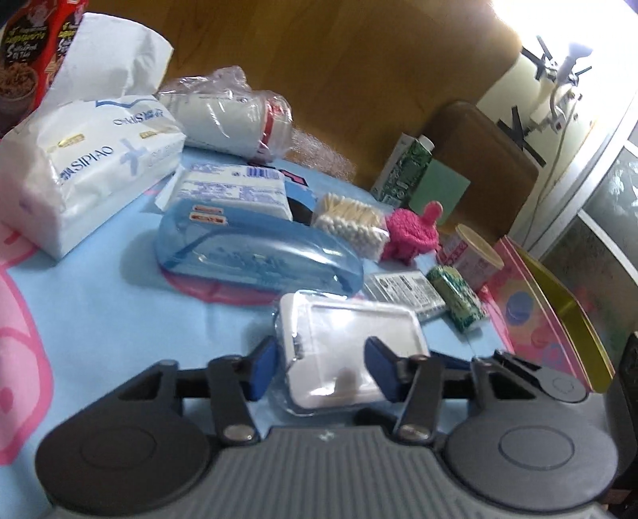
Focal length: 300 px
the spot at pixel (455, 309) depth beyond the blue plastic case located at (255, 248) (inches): 3.8
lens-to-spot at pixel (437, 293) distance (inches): 11.6
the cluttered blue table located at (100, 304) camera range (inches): 4.9
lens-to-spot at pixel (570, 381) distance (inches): 5.9
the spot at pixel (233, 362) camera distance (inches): 3.9
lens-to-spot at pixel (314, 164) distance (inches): 18.1
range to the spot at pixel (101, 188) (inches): 5.5
